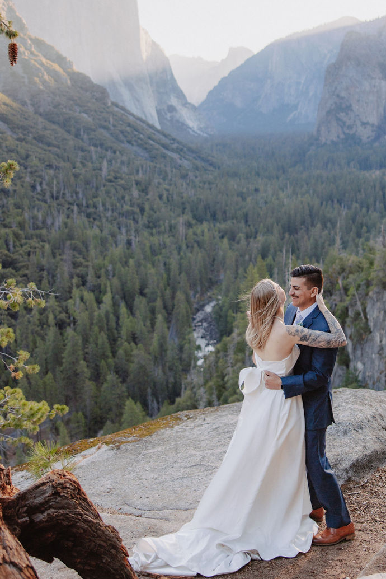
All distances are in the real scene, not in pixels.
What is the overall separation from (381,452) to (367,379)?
4191 cm

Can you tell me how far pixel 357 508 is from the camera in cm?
600

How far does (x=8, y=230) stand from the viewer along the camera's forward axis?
80.6m

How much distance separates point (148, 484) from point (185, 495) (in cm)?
81

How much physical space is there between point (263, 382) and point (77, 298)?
60.6 m

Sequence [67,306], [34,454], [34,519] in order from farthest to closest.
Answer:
[67,306], [34,454], [34,519]

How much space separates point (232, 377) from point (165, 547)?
1500 inches

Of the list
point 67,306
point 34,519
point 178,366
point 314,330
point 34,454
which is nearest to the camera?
point 34,519

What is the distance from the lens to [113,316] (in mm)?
63127

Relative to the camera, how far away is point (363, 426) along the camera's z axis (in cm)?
766

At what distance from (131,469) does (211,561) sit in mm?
3964

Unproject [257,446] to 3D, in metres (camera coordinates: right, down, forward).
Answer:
(0.63, 1.49, 4.84)

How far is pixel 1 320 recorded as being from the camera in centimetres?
5877

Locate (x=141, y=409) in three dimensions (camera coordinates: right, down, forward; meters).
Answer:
(-4.31, 10.05, 42.85)

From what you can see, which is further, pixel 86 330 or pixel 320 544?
pixel 86 330

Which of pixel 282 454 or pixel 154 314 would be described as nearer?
pixel 282 454

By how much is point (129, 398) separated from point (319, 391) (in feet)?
130

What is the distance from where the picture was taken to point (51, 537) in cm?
360

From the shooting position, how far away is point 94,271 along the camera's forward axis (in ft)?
250

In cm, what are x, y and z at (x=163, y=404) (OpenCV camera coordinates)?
(-308, 1196, 5331)

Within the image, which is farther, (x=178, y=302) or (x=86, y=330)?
(x=178, y=302)

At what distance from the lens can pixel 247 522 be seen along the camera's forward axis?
4.83 metres

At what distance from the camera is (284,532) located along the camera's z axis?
487cm
